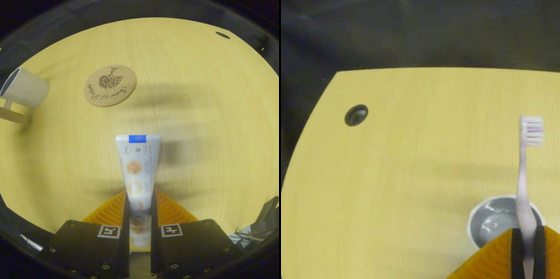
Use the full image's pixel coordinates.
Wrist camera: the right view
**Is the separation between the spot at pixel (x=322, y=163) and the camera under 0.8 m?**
yes

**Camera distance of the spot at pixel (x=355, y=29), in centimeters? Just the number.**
56.6

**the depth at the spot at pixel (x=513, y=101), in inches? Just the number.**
17.2

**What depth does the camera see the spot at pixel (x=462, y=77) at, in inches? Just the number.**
20.3

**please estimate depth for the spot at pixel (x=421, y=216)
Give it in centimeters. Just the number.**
36.0

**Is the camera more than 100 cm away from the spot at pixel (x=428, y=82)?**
no

